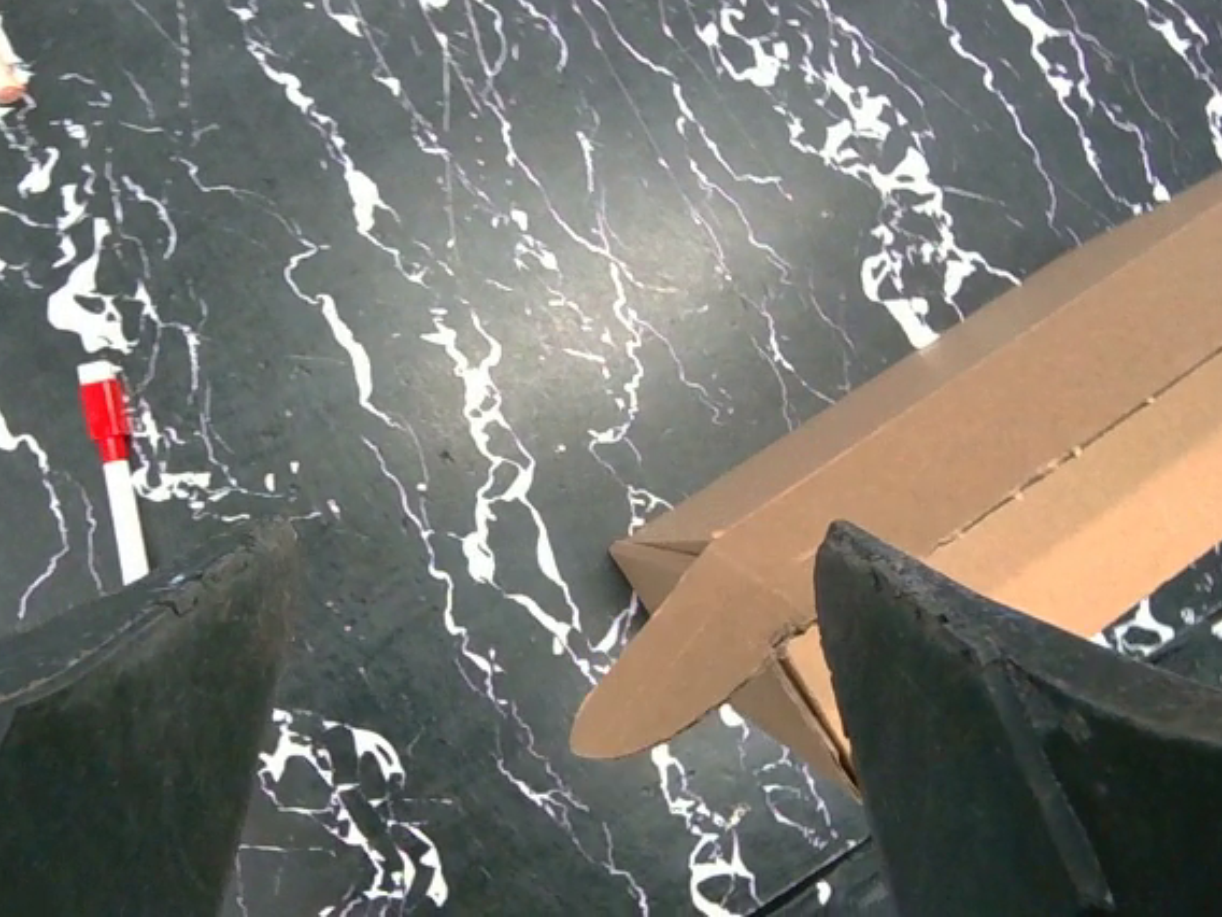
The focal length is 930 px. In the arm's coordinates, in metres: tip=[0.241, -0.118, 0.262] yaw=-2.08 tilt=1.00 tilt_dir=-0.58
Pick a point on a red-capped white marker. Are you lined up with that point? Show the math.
Red-capped white marker: pixel (100, 388)
Where the gripper would land if it went straight down: (500, 521)
Error right in the image ≈ -0.163 m
Error up in the image ≈ 0.051 m
Image right, in the arm's axes = (cos(yaw), sin(yaw)) = (cos(-2.08), sin(-2.08)) = (-0.487, -0.873)
Image up, in the arm's axes = (-sin(yaw), cos(yaw)) = (0.873, -0.487)
Move = error right × image right + error up × image up = -0.163 × (-0.487, -0.873) + 0.051 × (0.873, -0.487) = (0.124, 0.117) m
Target = tip + move = (0.241, -0.118) + (0.124, 0.117) = (0.365, -0.001) m
Length of the move = √(0.124² + 0.117²) = 0.170 m
Lined up (within 0.02 m)? 0.170 ≥ 0.02, so no
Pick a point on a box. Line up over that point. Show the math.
Box: pixel (1152, 388)
Where the gripper would land if it went straight down: (500, 521)
Error right in the image ≈ 0.125 m
Error up in the image ≈ 0.026 m
Image right, in the arm's axes = (cos(yaw), sin(yaw)) = (cos(-2.08), sin(-2.08)) = (-0.487, -0.873)
Image up, in the arm's axes = (-sin(yaw), cos(yaw)) = (0.873, -0.487)
Move = error right × image right + error up × image up = 0.125 × (-0.487, -0.873) + 0.026 × (0.873, -0.487) = (-0.038, -0.122) m
Target = tip + move = (0.241, -0.118) + (-0.038, -0.122) = (0.203, -0.240) m
Length of the move = √((-0.038)² + (-0.122)²) = 0.128 m
Lined up before the move (within 0.02 m)? 0.128 ≥ 0.02, so no
